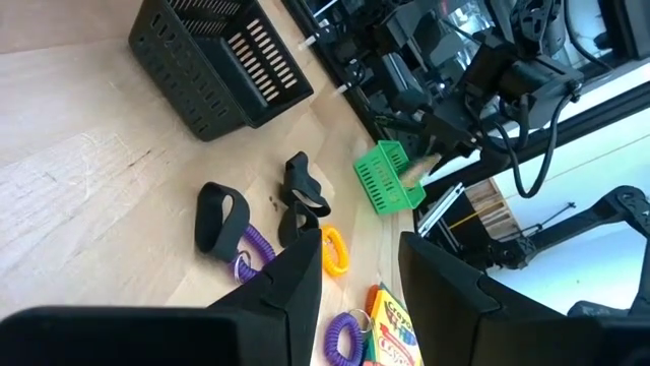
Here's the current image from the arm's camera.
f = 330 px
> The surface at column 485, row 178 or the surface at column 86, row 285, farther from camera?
The surface at column 485, row 178.
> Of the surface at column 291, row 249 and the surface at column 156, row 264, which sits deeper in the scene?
The surface at column 156, row 264.
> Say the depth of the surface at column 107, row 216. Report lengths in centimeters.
17.6 cm.
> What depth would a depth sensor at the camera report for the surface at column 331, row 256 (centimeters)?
35.1 cm.
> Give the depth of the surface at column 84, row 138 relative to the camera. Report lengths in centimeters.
18.5 cm.
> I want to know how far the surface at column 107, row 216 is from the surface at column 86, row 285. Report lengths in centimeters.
3.9 cm.
